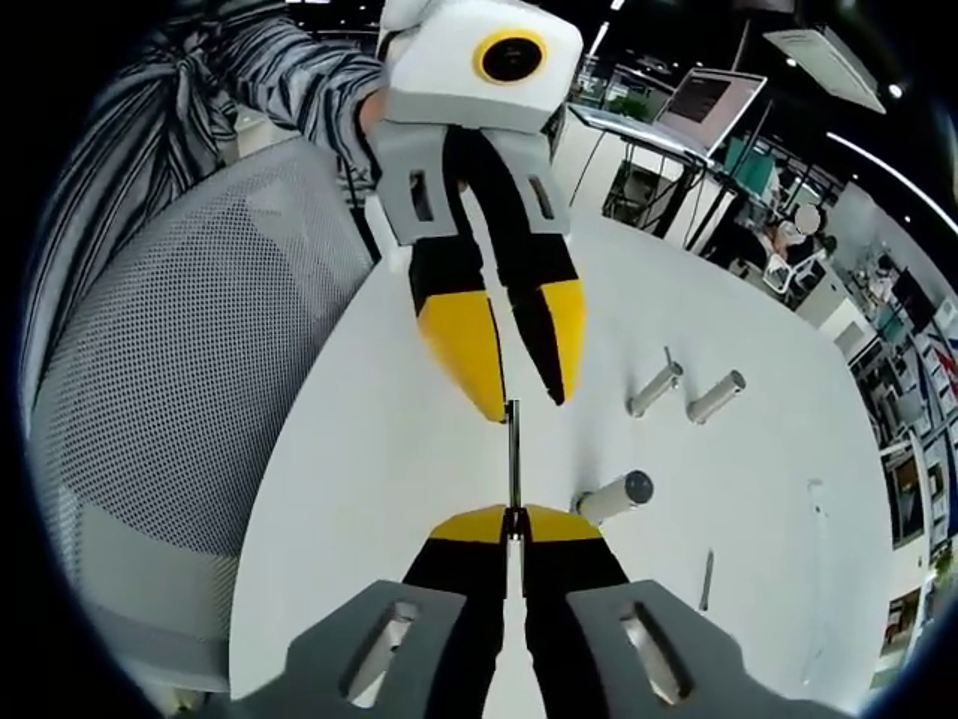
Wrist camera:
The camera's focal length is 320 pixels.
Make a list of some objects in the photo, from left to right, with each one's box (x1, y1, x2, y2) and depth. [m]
1. white desk: [552, 106, 735, 253], 1.517 m
2. silver metal cylinder: [573, 470, 654, 526], 0.146 m
3. silver metal cylinder: [626, 348, 684, 418], 0.207 m
4. silver metal cylinder: [687, 370, 747, 424], 0.254 m

